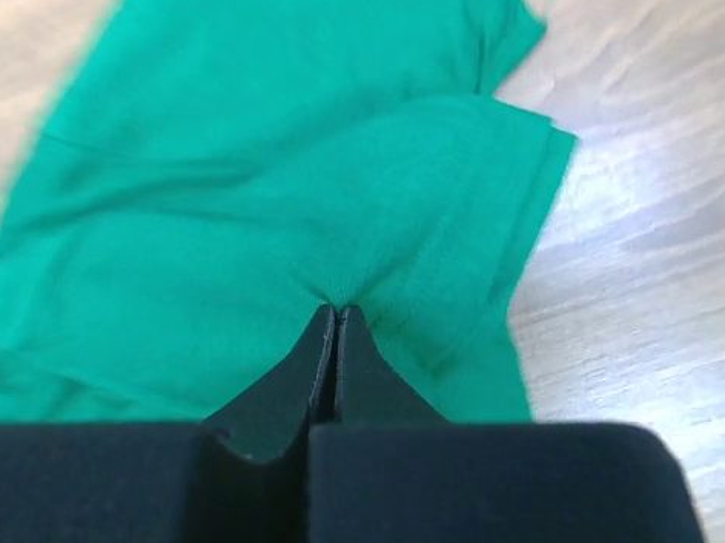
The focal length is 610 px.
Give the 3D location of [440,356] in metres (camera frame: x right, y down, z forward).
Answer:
(0.032, 0.035, 0.251)

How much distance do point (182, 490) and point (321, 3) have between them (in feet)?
0.86

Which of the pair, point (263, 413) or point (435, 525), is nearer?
point (435, 525)

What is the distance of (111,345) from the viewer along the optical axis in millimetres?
270

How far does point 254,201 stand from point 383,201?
0.189ft

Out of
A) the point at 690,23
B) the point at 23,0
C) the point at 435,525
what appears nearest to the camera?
the point at 435,525

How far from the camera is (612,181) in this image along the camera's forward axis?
24.9 centimetres

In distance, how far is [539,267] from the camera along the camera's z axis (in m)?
0.26

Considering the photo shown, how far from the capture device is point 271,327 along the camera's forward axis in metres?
0.26

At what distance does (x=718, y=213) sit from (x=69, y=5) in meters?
0.31

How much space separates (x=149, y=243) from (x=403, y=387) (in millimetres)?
204

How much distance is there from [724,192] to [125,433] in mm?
267

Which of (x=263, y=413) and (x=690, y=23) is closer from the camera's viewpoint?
(x=263, y=413)

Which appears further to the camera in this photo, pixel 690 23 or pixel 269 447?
pixel 690 23

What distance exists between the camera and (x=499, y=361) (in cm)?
25.4

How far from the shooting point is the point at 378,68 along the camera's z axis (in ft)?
0.85

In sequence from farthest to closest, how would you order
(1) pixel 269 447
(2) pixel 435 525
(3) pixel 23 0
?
1. (3) pixel 23 0
2. (1) pixel 269 447
3. (2) pixel 435 525

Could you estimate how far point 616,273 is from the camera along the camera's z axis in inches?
9.86

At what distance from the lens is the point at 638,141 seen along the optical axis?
0.25m

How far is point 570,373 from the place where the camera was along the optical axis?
10.02 inches

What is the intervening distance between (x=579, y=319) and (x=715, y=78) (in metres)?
0.11

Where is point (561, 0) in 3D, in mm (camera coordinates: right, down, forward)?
(85, -115, 250)

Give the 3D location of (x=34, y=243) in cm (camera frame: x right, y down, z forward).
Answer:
(-15.1, -1.3, 27.6)
